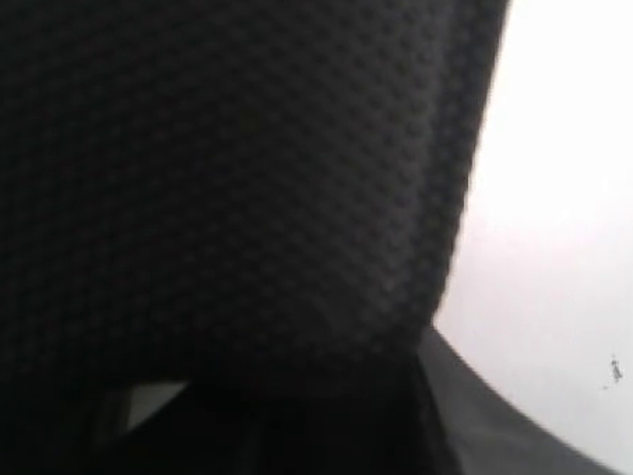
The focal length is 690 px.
1. closer to camera: the spot at <211, 232> or the spot at <552, 175>?
The spot at <211, 232>.
2. Estimate the camera's range to the spot at <317, 213>. (in cm) A rough figure will do.
8cm.
3. please estimate depth for the spot at <359, 2>
(in cm) A rough figure will do.
7cm.
4. Need depth of the spot at <295, 396> from the camera. (in cm) A rough figure will do.
8cm.
5. The spot at <565, 266> or the spot at <199, 446>: which one is nearer the camera?
The spot at <199, 446>.
